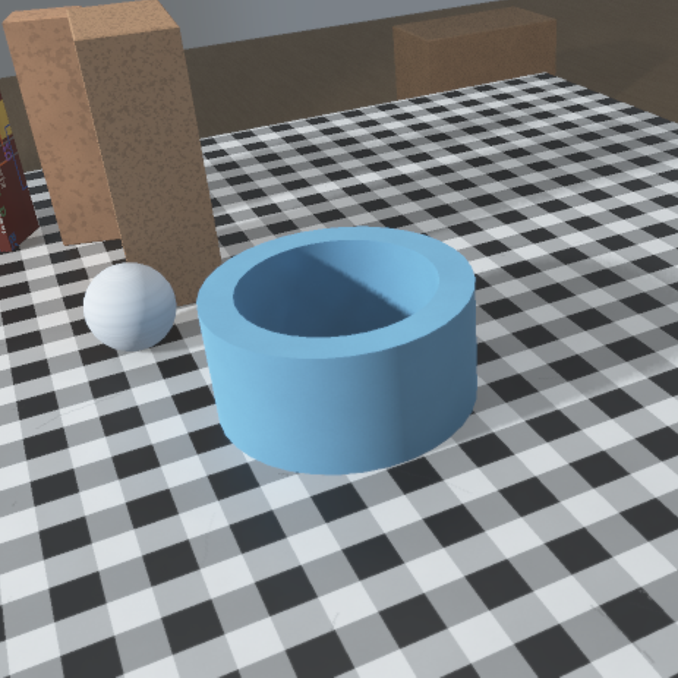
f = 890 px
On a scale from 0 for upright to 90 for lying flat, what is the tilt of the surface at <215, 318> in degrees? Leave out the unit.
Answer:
90
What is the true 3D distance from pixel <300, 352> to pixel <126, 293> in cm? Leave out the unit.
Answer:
11.3
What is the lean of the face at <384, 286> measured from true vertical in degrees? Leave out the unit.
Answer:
0
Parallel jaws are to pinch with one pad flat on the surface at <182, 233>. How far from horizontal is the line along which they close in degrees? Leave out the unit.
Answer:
0
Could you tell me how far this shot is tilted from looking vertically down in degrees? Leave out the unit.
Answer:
59
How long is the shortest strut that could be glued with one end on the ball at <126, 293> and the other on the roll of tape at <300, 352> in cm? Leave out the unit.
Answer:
3.4
